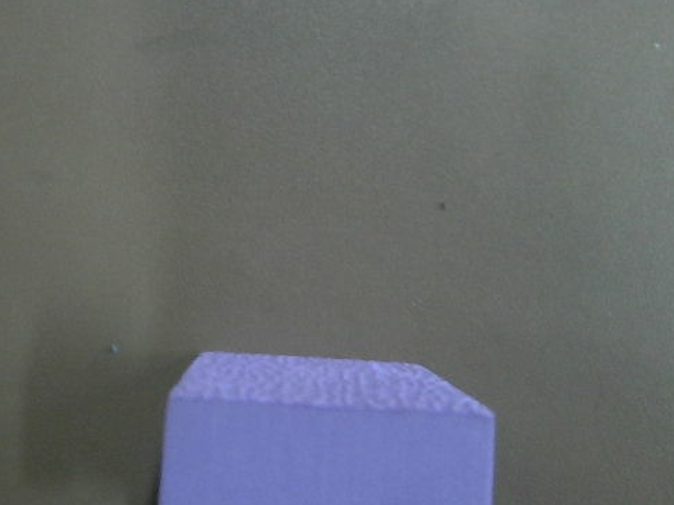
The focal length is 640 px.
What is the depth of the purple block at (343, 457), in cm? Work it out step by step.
Real size ≈ 6.1 cm
Edge pixels: (165, 457), (492, 457)
Apparent size = 492 - 165 = 327 px
Depth = focal length × real size / apparent size = 640 × 6.1 / 327 = 11.9 cm
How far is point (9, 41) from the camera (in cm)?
18.7
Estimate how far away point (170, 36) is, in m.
0.19
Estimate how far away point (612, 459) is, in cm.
18.0
